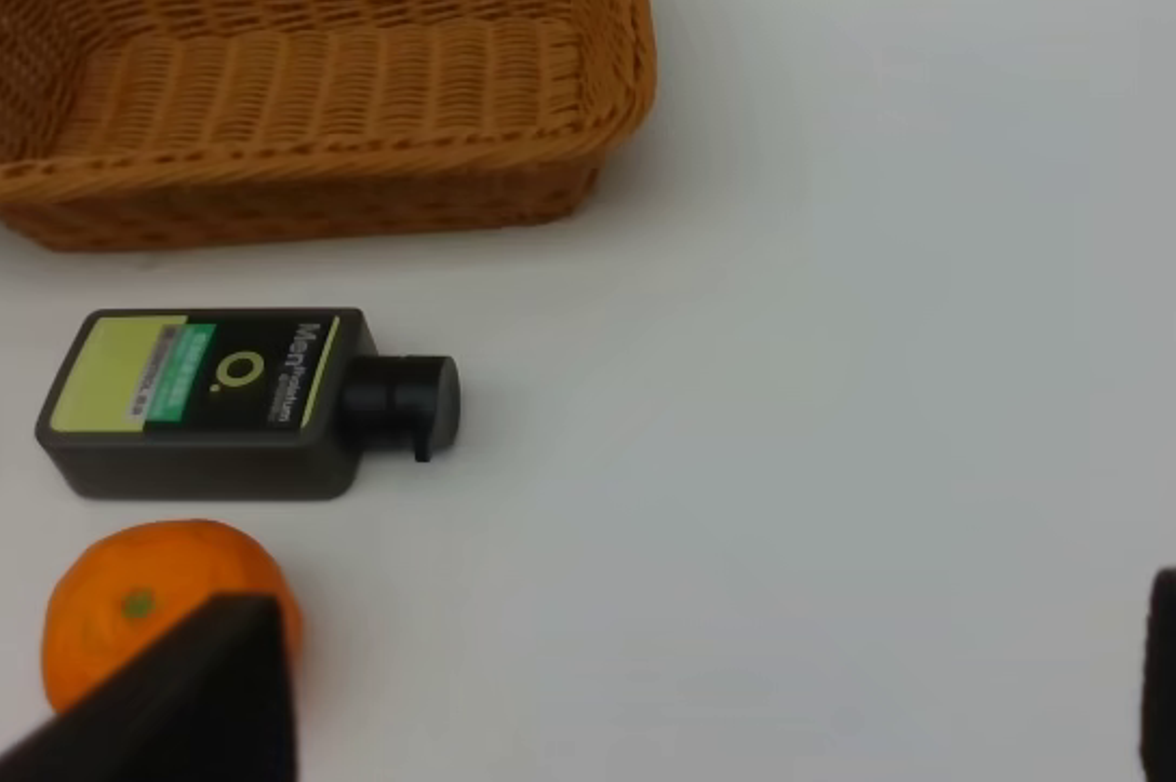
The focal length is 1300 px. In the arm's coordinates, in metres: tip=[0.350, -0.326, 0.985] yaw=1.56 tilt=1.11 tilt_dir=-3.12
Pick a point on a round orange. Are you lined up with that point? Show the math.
Round orange: pixel (148, 575)
Going straight down, the gripper lands: below the image
Gap right in the image ~ -0.165 m
Gap up in the image ~ 0.133 m
Image right, in the arm's axes = (cos(yaw), sin(yaw)) = (cos(1.56), sin(1.56)) = (0.011, 1.000)
Image up, in the arm's axes = (-sin(yaw), cos(yaw)) = (-1.000, 0.011)
Move = gap right * image right + gap up * image up = -0.165 * (0.011, 1.000) + 0.133 * (-1.000, 0.011) = (-0.135, -0.164) m
Goal = tip + move = (0.350, -0.326) + (-0.135, -0.164) = (0.215, -0.490) m
Distance to move = sqrt((-0.135)**2 + (-0.164)**2) = 0.212 m
Lined up (within 0.02 m)? 0.212 >= 0.02, so no
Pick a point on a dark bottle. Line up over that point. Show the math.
Dark bottle: pixel (171, 405)
Going straight down, the gripper lands: below the image
Gap right in the image ~ -0.181 m
Gap up in the image ~ 0.205 m
Image right, in the arm's axes = (cos(yaw), sin(yaw)) = (cos(1.56), sin(1.56)) = (0.011, 1.000)
Image up, in the arm's axes = (-sin(yaw), cos(yaw)) = (-1.000, 0.011)
Move = gap right * image right + gap up * image up = -0.181 * (0.011, 1.000) + 0.205 * (-1.000, 0.011) = (-0.207, -0.179) m
Goal = tip + move = (0.350, -0.326) + (-0.207, -0.179) = (0.143, -0.505) m
Distance to move = sqrt((-0.207)**2 + (-0.179)**2) = 0.274 m
Lined up before moving (within 0.02 m)? 0.274 >= 0.02, so no
